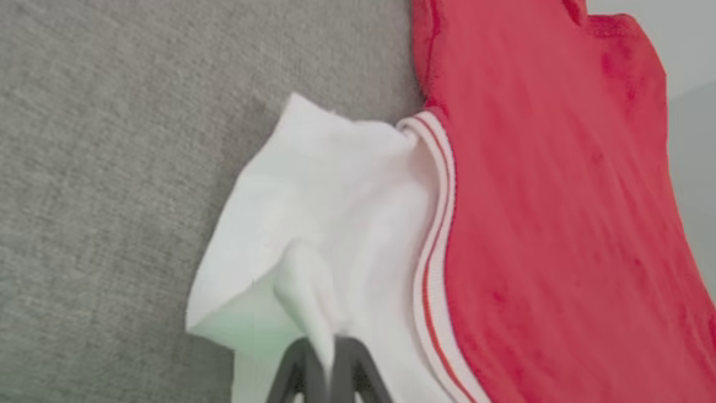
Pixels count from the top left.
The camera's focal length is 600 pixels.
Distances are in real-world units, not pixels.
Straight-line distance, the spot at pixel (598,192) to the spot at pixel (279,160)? 9 in
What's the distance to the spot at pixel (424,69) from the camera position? The depth is 9 in.
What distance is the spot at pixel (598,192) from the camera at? The depth is 13 in.
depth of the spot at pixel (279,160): I'd say 6 in.
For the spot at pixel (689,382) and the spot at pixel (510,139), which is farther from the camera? The spot at pixel (689,382), it's more distant.
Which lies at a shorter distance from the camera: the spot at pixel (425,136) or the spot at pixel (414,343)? The nearer one is the spot at pixel (414,343).
